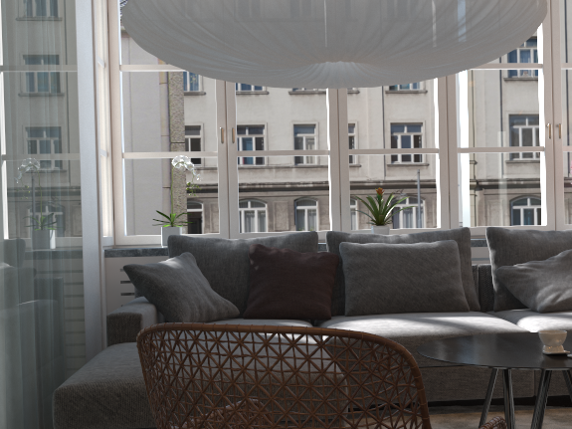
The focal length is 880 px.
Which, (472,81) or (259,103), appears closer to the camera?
(472,81)

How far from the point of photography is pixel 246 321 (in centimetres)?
439

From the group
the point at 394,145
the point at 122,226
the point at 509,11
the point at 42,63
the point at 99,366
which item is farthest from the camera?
the point at 394,145

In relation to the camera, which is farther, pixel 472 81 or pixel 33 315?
pixel 472 81

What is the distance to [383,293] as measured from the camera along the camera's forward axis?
15.0 ft

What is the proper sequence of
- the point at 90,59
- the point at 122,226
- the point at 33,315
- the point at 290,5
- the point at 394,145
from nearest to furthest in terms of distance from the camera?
the point at 290,5 → the point at 33,315 → the point at 90,59 → the point at 122,226 → the point at 394,145

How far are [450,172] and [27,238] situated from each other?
9.54ft

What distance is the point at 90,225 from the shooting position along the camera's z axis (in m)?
4.68

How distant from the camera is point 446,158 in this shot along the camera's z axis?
18.0ft

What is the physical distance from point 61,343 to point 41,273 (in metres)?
0.45

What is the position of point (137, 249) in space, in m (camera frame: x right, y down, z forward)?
(-0.84, 0.20, 5.10)

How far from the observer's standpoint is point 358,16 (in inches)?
100.0

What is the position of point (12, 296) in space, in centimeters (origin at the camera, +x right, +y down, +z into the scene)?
(-96, 29, 318)

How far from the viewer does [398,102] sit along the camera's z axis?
194 ft

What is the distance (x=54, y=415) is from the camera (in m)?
2.91

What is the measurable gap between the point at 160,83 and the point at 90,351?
5913 centimetres

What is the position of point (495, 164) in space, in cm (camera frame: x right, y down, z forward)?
(1316, -313, 5444)

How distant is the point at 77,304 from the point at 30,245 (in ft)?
2.92

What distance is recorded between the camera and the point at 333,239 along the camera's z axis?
4878 mm

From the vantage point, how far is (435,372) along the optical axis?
155 inches

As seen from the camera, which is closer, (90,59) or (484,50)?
(484,50)

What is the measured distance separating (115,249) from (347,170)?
147 centimetres

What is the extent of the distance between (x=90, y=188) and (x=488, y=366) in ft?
8.96
